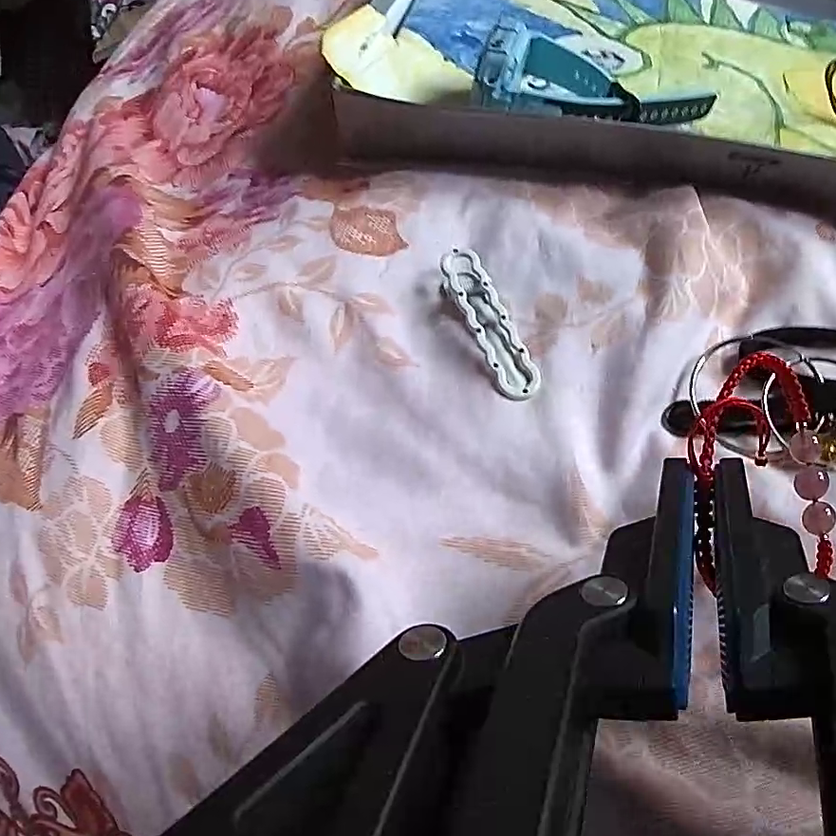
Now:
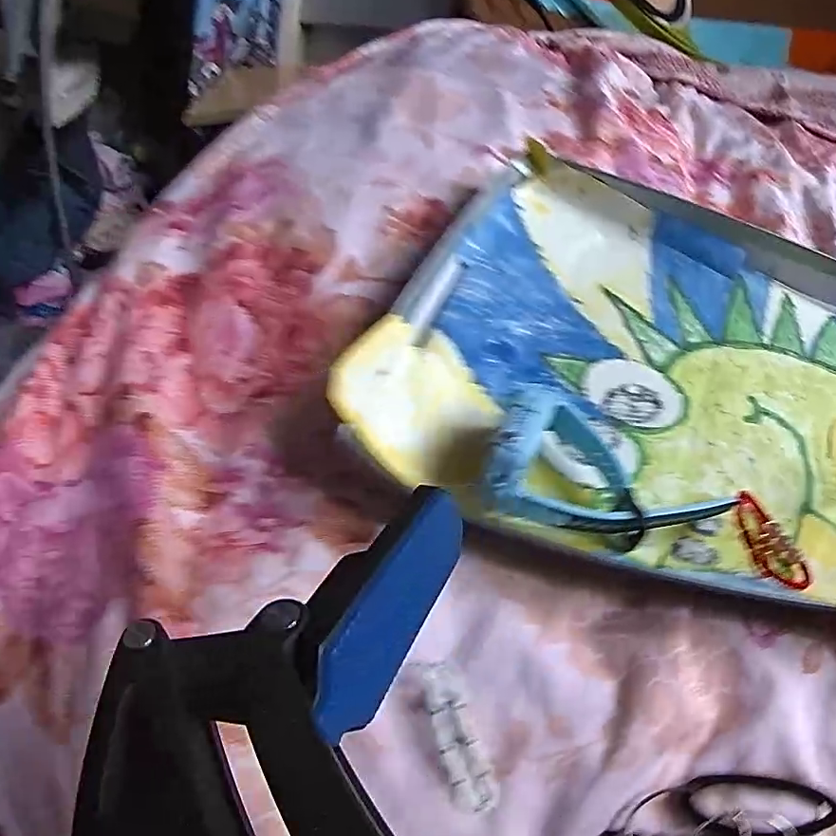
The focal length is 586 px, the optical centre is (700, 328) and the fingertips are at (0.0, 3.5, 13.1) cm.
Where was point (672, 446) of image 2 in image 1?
[643, 83]
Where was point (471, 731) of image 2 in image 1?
[502, 311]
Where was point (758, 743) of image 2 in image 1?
[801, 301]
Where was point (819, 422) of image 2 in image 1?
[772, 71]
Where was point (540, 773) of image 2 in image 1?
[583, 341]
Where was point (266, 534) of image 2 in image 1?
[257, 216]
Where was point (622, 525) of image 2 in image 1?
[615, 109]
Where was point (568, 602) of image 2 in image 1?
[572, 199]
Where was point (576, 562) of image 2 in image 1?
[572, 166]
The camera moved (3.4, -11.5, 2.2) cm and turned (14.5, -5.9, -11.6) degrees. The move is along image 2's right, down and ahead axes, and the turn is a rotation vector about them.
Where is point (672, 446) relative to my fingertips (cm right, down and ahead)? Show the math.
Same point in image 1: (643, 83)
Lens distortion: too large to triangulate
Depth ≈ 29.8 cm
Right of the camera = (x - centre x) · depth / focal length = (672 - 700) · 29.8 / 586 = -1.4 cm
Down from the camera = (y - centre y) · depth / focal length = (446 - 328) · 29.8 / 586 = 6.0 cm
From the fingertips = (right, down, depth) - fingertips = (-1.4, 6.0, 29.8) - (0.0, 3.5, 13.1) = (-1.4, 2.5, 16.7) cm
Would closing now pinch that exact spot? no
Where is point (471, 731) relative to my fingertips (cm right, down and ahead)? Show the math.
Same point in image 1: (502, 311)
Lens distortion: too large to triangulate
Depth ≈ 16.2 cm
Right of the camera ≈ -8.2 cm
Down from the camera ≈ 14.5 cm
From the fingertips = (right, down, depth) - fingertips = (-8.2, 14.5, 16.2) - (0.0, 3.5, 13.1) = (-8.2, 11.0, 3.1) cm
Would closing now pinch that exact spot? no
